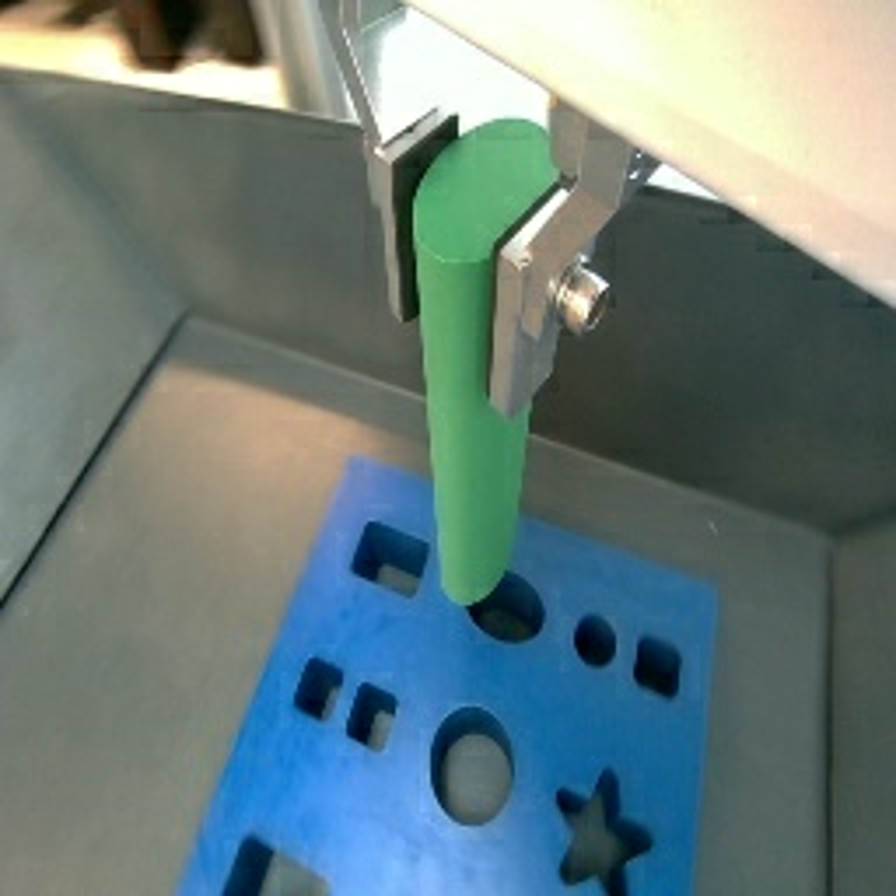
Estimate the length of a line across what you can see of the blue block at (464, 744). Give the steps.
Actual size ~ 23.2 cm
Opposite edges: (263, 673), (698, 827)
Size in the image = sqrt((698 - 263)**2 + (827 - 673)**2) = 461 px
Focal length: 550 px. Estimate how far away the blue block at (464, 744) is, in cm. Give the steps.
Distance from the camera = focal length * actual size / size in the image = 550 * 23.2 / 461 = 27.7 cm
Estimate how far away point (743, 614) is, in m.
0.35
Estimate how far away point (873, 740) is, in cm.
29.0
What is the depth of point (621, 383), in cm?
36.8
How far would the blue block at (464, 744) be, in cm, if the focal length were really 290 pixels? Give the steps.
Distance from the camera = focal length * actual size / size in the image = 290 * 23.2 / 461 = 14.6 cm
